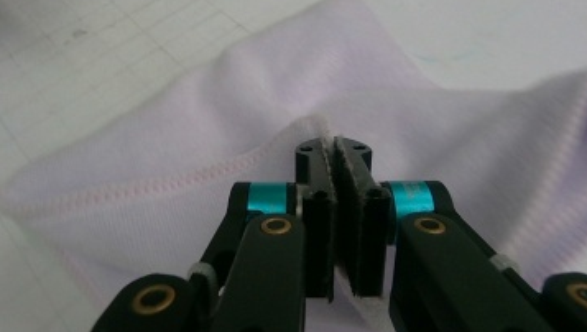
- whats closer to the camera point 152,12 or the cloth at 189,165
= cloth at 189,165
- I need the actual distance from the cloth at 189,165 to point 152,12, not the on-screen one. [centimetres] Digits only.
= 12
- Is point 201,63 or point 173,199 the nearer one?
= point 173,199
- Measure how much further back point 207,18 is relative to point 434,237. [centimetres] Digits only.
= 17
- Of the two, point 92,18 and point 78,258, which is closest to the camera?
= point 78,258
